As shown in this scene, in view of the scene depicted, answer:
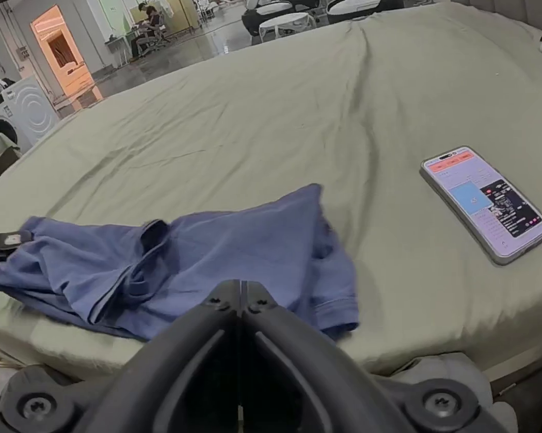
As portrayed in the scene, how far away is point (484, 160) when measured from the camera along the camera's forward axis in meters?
0.279

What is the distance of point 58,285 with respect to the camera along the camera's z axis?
0.833ft

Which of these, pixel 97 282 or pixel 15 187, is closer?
pixel 97 282

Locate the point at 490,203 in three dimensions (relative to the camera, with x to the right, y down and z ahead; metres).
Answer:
(0.209, -0.002, 0.234)

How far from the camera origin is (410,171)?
0.308m

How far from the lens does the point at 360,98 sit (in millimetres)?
454

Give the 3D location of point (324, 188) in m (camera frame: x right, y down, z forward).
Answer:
(0.061, -0.031, 0.329)

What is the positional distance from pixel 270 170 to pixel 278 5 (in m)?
3.897

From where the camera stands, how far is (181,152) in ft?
1.599

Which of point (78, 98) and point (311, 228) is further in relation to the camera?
point (78, 98)

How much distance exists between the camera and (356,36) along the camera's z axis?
751mm

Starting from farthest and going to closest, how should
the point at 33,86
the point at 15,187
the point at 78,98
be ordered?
the point at 78,98 > the point at 33,86 > the point at 15,187

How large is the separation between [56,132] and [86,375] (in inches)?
46.97

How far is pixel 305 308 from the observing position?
0.190 metres

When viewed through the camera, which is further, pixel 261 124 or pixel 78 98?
pixel 78 98

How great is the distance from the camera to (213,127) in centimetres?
53.0

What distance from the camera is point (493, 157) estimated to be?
27.8cm

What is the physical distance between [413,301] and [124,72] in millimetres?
6906

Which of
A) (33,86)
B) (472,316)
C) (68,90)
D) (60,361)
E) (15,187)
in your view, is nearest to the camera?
(472,316)

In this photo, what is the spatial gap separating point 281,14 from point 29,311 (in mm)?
4038

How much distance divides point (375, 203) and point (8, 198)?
91.3 cm

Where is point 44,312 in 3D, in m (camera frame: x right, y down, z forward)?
(-0.256, 0.127, 0.268)

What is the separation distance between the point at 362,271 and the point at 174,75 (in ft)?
3.580
